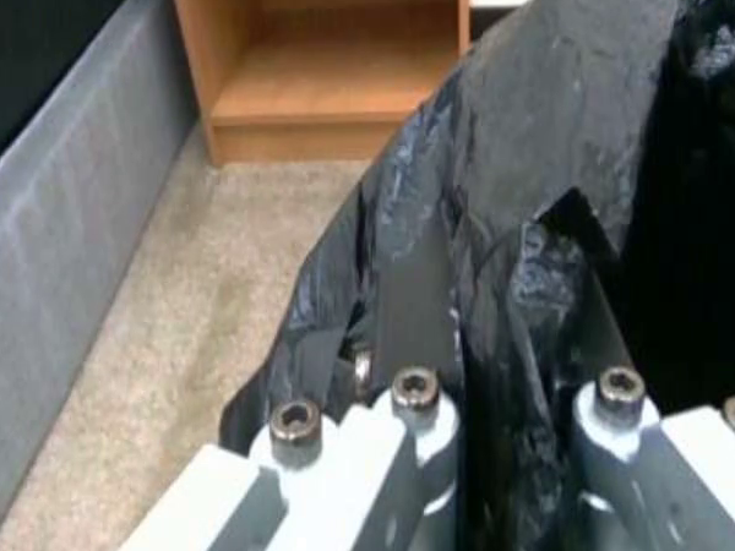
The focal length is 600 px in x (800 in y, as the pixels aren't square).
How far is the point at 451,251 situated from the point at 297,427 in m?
0.047

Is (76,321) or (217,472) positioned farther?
(76,321)

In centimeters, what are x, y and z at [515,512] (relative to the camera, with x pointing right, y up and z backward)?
(2.4, -2.9, -9.5)

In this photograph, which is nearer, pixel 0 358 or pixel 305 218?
pixel 0 358

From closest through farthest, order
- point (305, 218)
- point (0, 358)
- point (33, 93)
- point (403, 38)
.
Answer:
point (0, 358) < point (33, 93) < point (305, 218) < point (403, 38)

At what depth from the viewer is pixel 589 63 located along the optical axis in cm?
12.3

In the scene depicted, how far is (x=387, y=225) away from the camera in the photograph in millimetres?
138

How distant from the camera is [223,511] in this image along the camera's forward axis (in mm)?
79

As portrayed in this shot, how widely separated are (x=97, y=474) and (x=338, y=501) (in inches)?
24.03

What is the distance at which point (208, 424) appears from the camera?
2.082ft

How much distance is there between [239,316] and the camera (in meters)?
0.729

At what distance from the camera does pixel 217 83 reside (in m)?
0.913

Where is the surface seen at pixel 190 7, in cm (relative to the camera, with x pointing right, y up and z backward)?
(-23.8, 27.2, -82.4)

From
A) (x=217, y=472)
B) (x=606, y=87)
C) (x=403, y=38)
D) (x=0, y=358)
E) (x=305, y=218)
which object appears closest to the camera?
(x=217, y=472)

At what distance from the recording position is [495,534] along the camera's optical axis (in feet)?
0.320

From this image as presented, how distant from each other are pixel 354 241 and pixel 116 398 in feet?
1.946

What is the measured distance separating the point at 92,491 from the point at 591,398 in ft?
1.995

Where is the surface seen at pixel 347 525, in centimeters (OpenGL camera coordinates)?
(-0.2, -2.3, -7.3)

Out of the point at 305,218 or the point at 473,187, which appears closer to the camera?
the point at 473,187

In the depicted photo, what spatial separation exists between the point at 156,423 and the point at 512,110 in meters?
0.593

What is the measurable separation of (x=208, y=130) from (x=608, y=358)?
86.9 centimetres

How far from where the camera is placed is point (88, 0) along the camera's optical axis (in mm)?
776

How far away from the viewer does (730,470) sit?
0.072 meters
